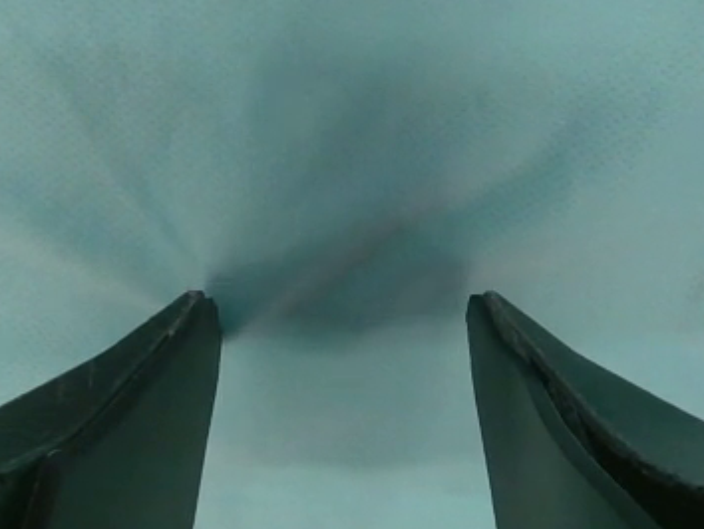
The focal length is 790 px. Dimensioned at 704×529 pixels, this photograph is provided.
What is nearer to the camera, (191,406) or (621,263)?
(191,406)

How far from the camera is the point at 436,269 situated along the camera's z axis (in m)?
0.159

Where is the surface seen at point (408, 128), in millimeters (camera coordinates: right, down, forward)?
(10, -25, 142)

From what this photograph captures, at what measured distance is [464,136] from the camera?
143 millimetres

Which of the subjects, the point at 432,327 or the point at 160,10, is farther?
the point at 432,327

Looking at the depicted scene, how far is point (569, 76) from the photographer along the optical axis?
0.138 m

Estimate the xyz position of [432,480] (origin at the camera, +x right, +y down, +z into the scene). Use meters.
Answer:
(0.019, 0.051, 0.190)

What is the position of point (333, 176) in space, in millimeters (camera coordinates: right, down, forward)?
(-4, -17, 146)

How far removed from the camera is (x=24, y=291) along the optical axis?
0.515 ft

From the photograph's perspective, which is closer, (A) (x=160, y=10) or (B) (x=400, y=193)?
(A) (x=160, y=10)

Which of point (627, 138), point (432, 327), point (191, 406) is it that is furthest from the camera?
point (432, 327)

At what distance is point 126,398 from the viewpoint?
0.304ft

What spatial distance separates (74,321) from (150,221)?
0.029 m

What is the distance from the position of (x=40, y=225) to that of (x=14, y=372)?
0.038 meters

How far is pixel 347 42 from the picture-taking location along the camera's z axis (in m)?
0.133

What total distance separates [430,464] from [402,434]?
0.039 feet

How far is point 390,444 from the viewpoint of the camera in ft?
0.602

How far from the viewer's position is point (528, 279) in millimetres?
161

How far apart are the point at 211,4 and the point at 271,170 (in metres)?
0.032

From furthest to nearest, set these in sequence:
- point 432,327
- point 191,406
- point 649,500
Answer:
point 432,327
point 191,406
point 649,500

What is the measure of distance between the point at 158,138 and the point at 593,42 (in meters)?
0.079

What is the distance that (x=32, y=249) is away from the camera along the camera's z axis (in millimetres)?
152

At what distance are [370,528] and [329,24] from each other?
0.126m
